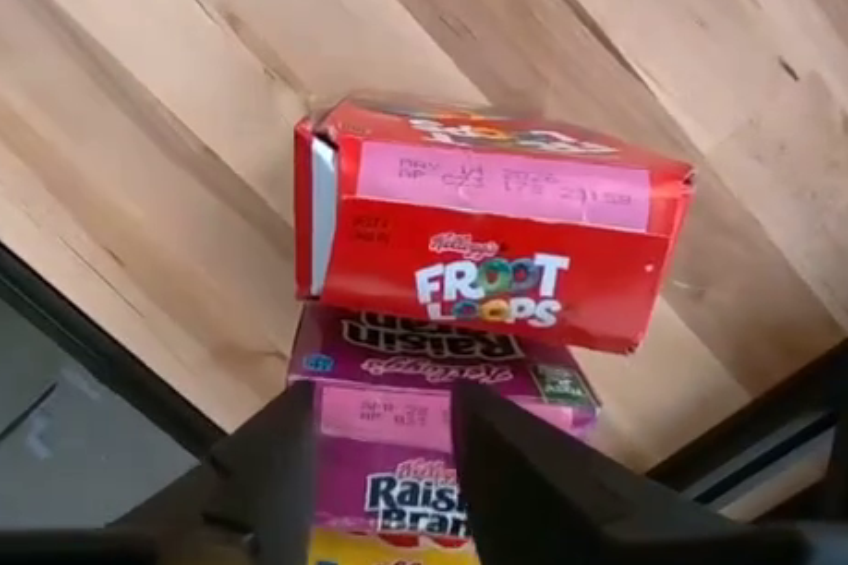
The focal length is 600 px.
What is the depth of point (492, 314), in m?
0.12
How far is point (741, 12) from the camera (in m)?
0.21
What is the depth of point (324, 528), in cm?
14.9
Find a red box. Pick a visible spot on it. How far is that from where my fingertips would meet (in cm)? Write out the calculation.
Where the fingertips would meet: pixel (395, 400), depth ≈ 10.9 cm
Red box: pixel (490, 222), depth ≈ 11.3 cm
Ahead = object depth − fingertip depth = 11.3 − 10.9 = 0.4 cm
Right of the fingertips ≈ 1.8 cm
Down from the fingertips ≈ -3.3 cm
Distance = √(ahead² + right² + down²) = √(0.4² + 1.8² + (-3.3)²) = 3.8 cm
